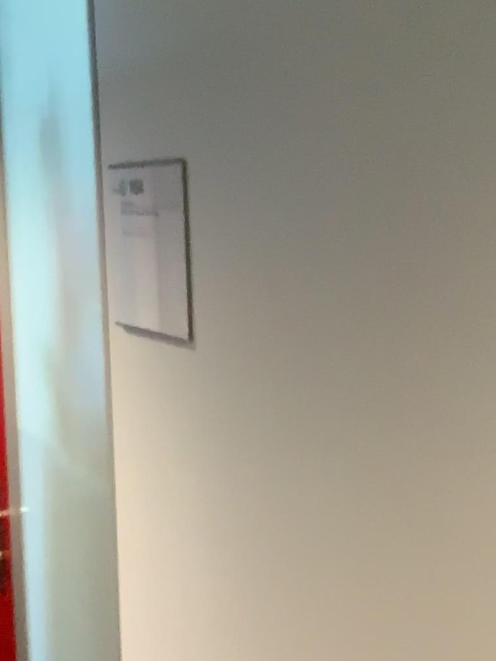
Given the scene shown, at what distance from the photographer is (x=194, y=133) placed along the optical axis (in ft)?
3.81

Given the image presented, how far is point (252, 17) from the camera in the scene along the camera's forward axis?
3.35ft

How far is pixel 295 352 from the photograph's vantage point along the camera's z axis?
1.02 metres

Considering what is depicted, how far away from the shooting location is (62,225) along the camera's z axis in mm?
1560

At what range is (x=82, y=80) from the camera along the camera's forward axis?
1439 millimetres

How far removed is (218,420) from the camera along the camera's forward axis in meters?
1.17

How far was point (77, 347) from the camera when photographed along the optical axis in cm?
157

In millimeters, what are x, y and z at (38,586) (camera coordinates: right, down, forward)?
(-358, 436, 1822)

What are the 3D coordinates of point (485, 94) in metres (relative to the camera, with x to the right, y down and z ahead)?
(0.17, -0.17, 0.74)

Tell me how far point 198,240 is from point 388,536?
0.42 metres

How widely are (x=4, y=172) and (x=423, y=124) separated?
1127mm

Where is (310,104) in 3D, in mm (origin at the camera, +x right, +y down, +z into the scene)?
(57, -206, 947)

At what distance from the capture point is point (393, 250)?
863 mm

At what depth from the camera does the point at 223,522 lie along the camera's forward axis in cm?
119
